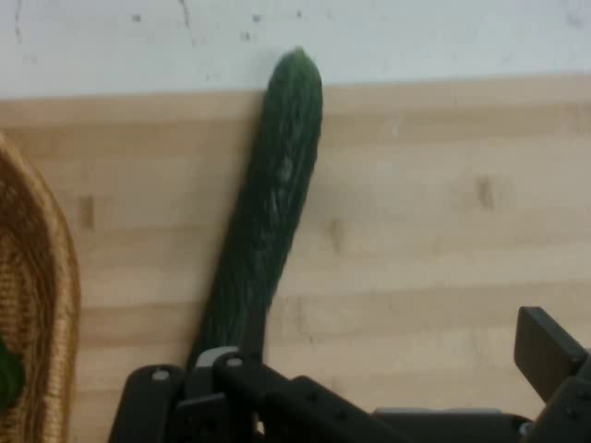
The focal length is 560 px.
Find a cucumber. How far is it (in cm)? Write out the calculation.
Pixel: (271, 197)
Edge pixels: (235, 206), (296, 224)
Size in pixels = √((296 − 235)² + (224 − 206)²) = 64 px
Physical size ≈ 3.7 cm
Distance from the camera = focal length × physical size / size in pixels = 560 × 3.7 / 64 = 32.4 cm
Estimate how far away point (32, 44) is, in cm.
37.9
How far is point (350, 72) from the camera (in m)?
0.376
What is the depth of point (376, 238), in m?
0.350
